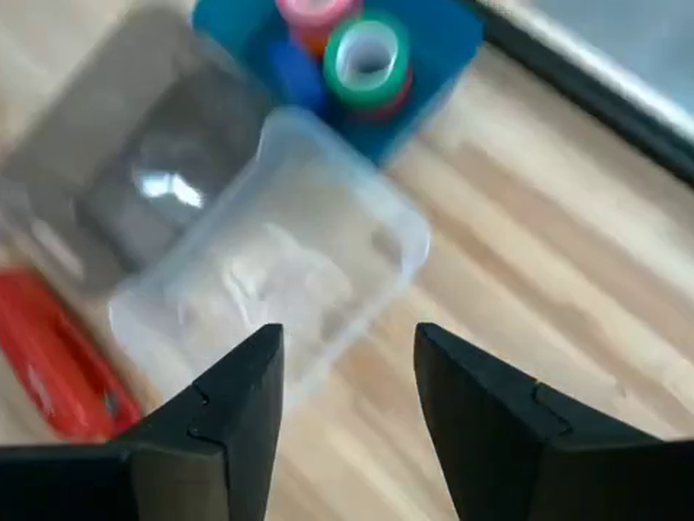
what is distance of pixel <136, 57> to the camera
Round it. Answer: Around 35 centimeters.
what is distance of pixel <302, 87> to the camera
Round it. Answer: Around 34 centimeters.
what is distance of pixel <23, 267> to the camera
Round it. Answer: Around 40 centimeters.
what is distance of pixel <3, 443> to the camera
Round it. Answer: Around 39 centimeters.
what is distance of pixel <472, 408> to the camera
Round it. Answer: Around 8 centimeters.
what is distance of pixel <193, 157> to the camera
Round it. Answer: Around 40 centimeters.
